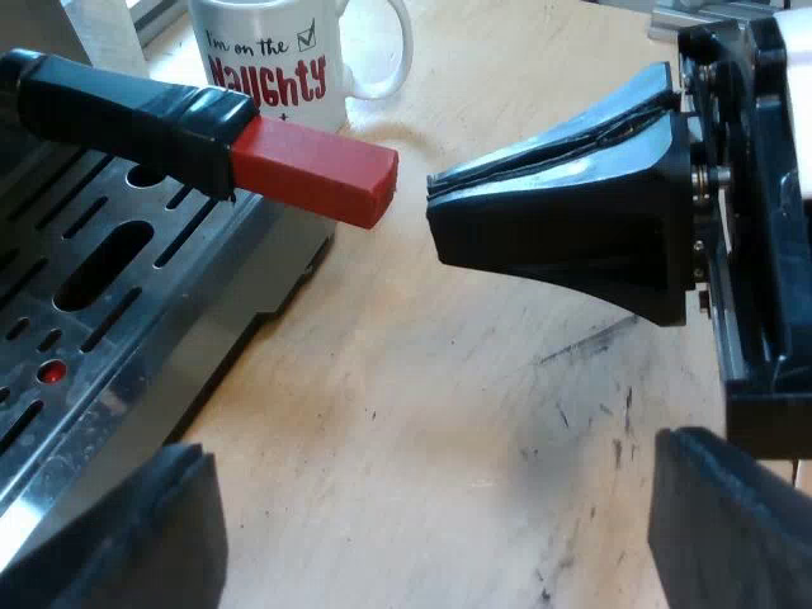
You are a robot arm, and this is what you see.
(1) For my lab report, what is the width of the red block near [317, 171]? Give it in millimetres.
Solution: 23 mm
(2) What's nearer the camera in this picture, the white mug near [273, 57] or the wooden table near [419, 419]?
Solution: The wooden table
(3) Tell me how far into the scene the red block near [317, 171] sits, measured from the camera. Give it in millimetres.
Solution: 219 mm
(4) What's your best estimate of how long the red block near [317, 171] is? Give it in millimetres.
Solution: 48 mm
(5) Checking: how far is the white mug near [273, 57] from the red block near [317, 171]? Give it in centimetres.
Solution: 22.8 cm
